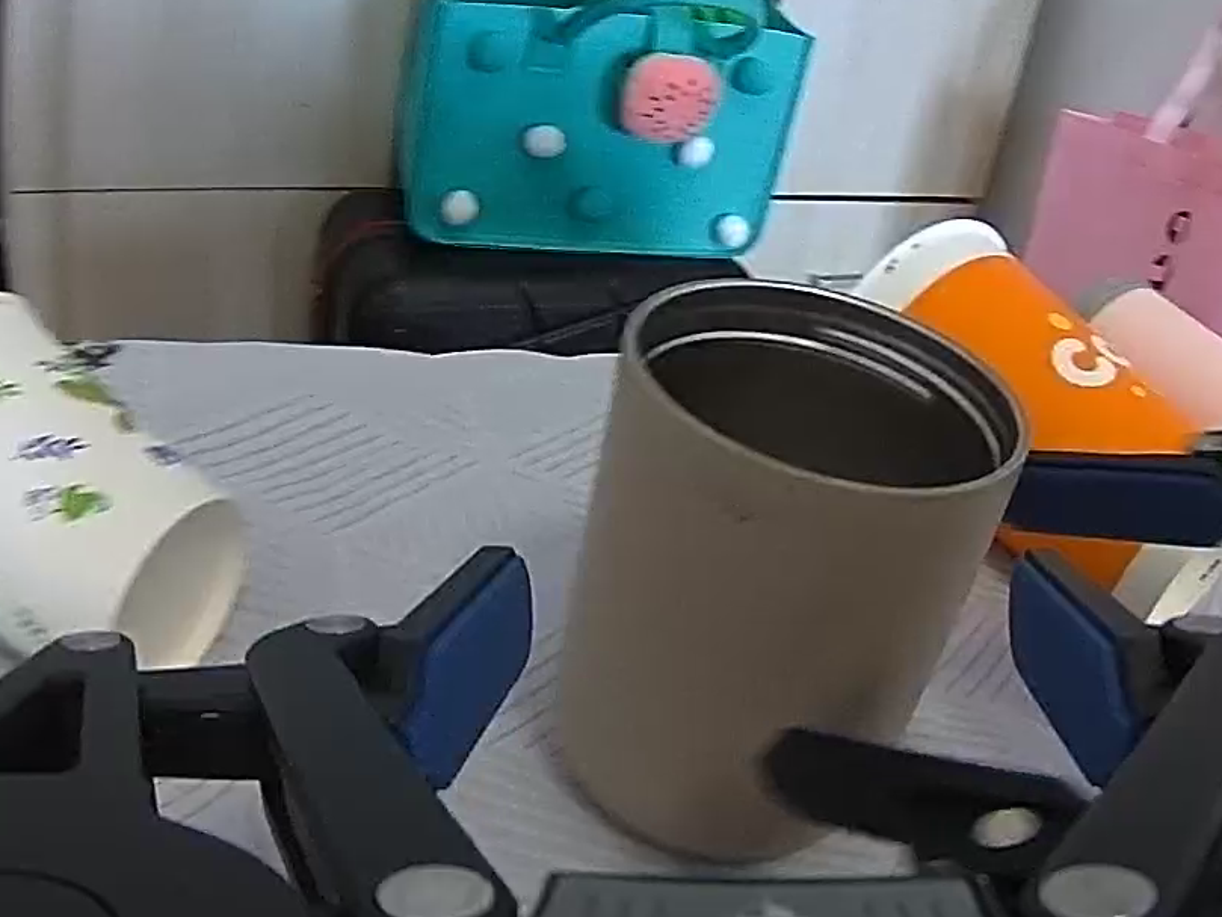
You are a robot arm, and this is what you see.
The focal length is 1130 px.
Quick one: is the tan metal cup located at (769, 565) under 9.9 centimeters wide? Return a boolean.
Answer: true
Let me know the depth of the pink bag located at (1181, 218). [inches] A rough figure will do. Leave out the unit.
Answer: 39
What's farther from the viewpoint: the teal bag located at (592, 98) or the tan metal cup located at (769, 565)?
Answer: teal bag
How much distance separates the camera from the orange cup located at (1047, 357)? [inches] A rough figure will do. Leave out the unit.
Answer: 13
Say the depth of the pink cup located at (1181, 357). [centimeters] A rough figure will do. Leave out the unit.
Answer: 39
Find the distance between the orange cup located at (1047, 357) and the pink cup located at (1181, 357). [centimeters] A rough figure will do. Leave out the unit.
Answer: 9
